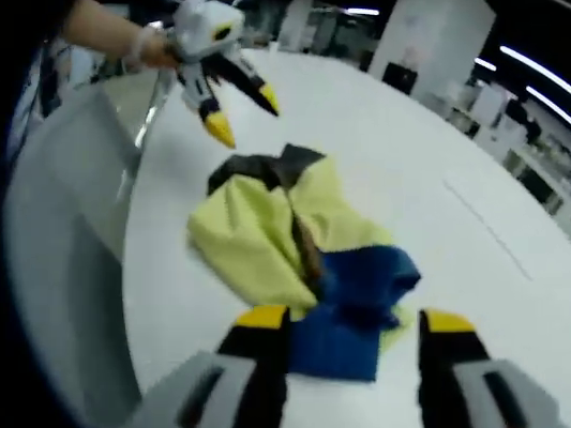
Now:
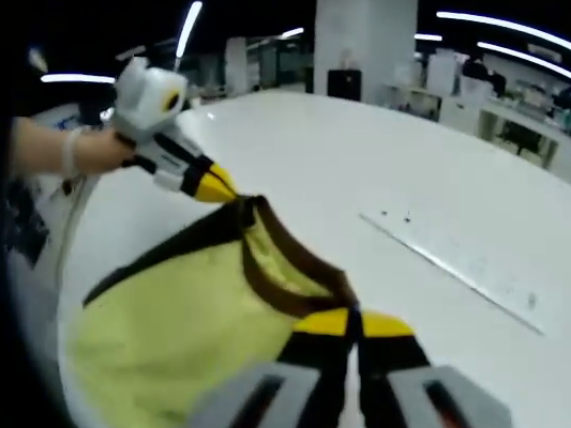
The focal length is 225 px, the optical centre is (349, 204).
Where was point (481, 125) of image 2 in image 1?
[506, 162]
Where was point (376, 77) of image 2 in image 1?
[429, 85]
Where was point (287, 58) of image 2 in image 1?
[345, 33]
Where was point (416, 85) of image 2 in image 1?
[462, 105]
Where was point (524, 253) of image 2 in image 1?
[522, 240]
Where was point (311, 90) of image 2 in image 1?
[366, 73]
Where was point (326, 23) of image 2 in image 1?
[401, 17]
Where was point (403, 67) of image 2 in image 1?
[455, 85]
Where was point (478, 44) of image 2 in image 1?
[526, 88]
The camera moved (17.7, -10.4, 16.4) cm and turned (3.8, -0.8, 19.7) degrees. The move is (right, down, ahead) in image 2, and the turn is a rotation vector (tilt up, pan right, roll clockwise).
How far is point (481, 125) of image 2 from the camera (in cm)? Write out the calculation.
In image 1: (506, 162)
Lens distortion: too large to triangulate
Depth by eye: about 178.7 cm
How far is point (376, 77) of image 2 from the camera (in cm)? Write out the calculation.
In image 1: (429, 85)
Lens distortion: too large to triangulate
Depth by eye: about 239.7 cm
